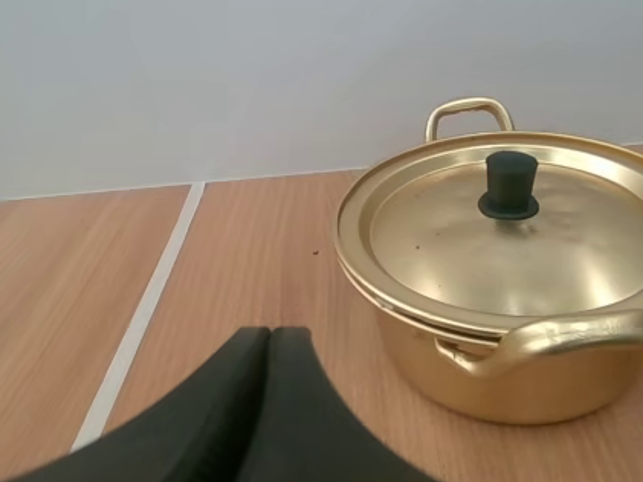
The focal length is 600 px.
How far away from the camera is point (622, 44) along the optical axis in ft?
1.39

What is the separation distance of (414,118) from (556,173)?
0.585 feet

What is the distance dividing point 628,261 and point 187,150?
0.36 metres

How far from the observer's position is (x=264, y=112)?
47.0 cm

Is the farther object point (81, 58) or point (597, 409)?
point (81, 58)

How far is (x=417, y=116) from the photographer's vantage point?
0.47m

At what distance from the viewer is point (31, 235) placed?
47.0 centimetres

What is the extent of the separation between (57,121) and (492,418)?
406mm

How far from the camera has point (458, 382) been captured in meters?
0.25

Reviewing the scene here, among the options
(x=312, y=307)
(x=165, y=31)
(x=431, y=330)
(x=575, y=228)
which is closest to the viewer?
(x=431, y=330)

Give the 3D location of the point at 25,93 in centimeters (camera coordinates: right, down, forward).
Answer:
(-23.7, -11.8, 47.1)

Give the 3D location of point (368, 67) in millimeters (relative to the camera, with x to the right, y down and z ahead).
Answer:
(36, -133, 446)

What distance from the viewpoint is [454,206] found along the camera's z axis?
11.17 inches

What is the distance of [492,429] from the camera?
26.7 centimetres

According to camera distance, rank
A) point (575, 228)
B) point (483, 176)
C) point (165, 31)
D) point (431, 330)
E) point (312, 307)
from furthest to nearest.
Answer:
point (165, 31)
point (312, 307)
point (483, 176)
point (575, 228)
point (431, 330)

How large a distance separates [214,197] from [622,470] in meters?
0.34

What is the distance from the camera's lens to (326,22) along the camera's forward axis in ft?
1.40

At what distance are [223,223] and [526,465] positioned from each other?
27.5cm

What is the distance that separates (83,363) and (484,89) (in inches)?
13.32

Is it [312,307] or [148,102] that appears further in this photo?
[148,102]

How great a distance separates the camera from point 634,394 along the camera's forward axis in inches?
10.73

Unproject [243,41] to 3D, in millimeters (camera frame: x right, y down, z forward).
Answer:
(-58, -150, 439)

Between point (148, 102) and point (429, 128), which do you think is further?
point (148, 102)
